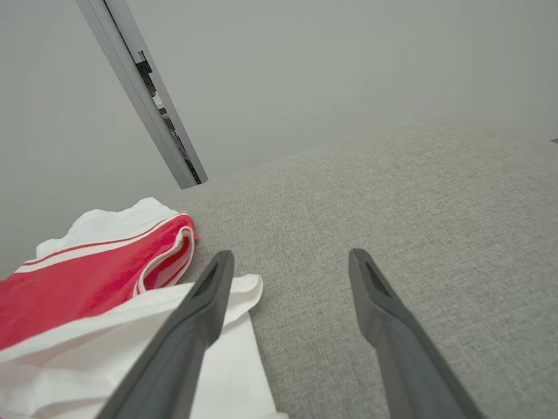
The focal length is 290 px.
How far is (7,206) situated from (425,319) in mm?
791

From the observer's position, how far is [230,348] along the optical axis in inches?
5.62

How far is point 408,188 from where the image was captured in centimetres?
23.0

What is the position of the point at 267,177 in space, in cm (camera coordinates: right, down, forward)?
(-1.2, -3.5, 32.0)

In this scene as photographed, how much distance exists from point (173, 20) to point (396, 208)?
505mm

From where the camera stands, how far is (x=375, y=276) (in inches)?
3.50

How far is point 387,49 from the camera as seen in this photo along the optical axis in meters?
0.577

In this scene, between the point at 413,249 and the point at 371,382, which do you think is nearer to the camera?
the point at 371,382

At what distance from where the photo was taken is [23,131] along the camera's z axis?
0.539 metres

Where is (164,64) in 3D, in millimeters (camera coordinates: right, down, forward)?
(-205, -258, 537)

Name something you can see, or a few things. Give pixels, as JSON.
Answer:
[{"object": "jersey", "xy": [93, 276]}]

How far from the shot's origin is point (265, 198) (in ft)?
0.896

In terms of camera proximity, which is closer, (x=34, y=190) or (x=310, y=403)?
(x=310, y=403)

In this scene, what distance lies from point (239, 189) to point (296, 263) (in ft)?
0.480

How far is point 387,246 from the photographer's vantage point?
0.596 feet

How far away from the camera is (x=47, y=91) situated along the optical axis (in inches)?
20.35

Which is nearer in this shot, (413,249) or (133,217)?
(413,249)

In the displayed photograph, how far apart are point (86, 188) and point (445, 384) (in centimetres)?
71.1
